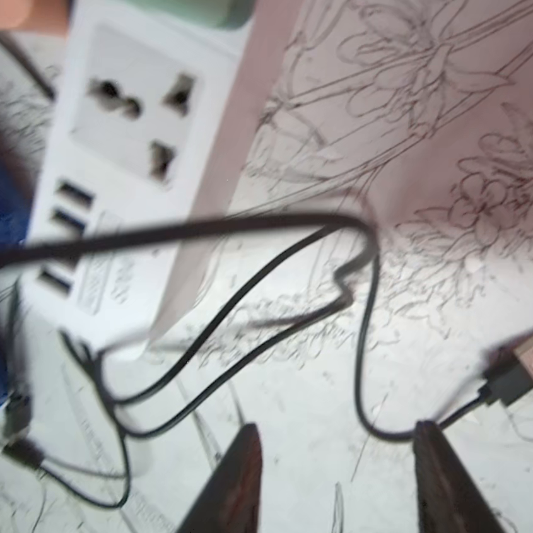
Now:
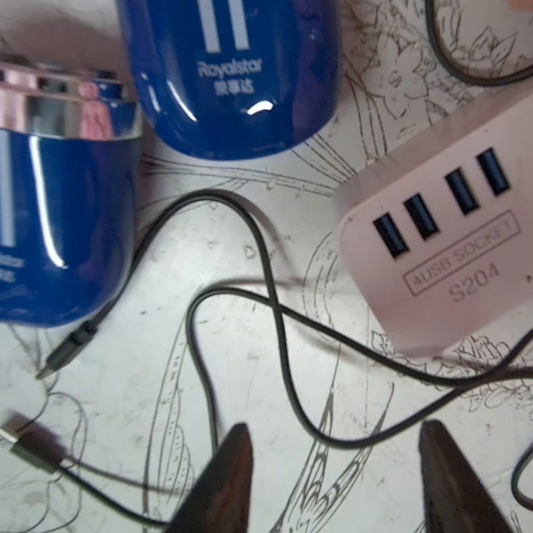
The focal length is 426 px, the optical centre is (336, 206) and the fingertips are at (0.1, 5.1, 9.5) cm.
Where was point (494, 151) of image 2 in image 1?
[66, 178]
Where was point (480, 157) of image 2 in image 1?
[65, 188]
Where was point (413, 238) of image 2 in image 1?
[69, 273]
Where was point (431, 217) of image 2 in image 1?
[68, 251]
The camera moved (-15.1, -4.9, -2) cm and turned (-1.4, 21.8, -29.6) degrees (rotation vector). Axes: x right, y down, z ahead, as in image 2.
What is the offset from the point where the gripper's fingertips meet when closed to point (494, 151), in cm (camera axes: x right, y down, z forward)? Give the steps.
In image 1: (66, 178)
Lens distortion: small
Without the rotation = (66, 178) rotated by (1.4, -21.8, 29.6) degrees = (-162, -82)
Shift in x = -162 − 494 = -656 px
Pixels from centre = -162 − 336 = -498 px
Depth = (focal length × move right − pixels from centre × move ahead) ÷ shift = (426 × (-15.1) − (-498) × (-2)) ÷ (-656) = (-6432.6 − 996) ÷ (-656) = -7428.6 ÷ (-656) = 11.3 cm
Right of the camera = (x − centre x) × depth ÷ focal length = (494 − 336) × 11.3 ÷ 426 = 4.2 cm
Down from the camera = (y − centre y) × depth ÷ focal length = (151 − 206) × 11.3 ÷ 426 = -1.5 cm
From the fingertips = (right, down, depth) − fingertips = (4.2, -1.5, 11.3) − (0.1, 5.1, 9.5) = (4.1, -6.6, 1.8) cm
Is that point where the fingertips would close? no
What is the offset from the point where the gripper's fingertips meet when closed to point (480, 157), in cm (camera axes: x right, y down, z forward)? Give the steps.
In image 1: (65, 188)
Lens distortion: small
Without the rotation = (65, 188) rotated by (1.4, -21.8, 29.6) degrees = (-172, -72)
Shift in x = -172 − 480 = -652 px
Pixels from centre = -172 − 336 = -508 px
Depth = (focal length × move right − pixels from centre × move ahead) ÷ shift = (426 × (-15.1) − (-508) × (-2)) ÷ (-652) = (-6432.6 − 1016) ÷ (-652) = -7448.6 ÷ (-652) = 11.4 cm
Right of the camera = (x − centre x) × depth ÷ focal length = (480 − 336) × 11.4 ÷ 426 = 3.9 cm
Down from the camera = (y − centre y) × depth ÷ focal length = (157 − 206) × 11.4 ÷ 426 = -1.3 cm
From the fingertips = (right, down, depth) − fingertips = (3.9, -1.3, 11.4) − (0.1, 5.1, 9.5) = (3.8, -6.4, 1.9) cm
Is that point where the fingertips would close? no
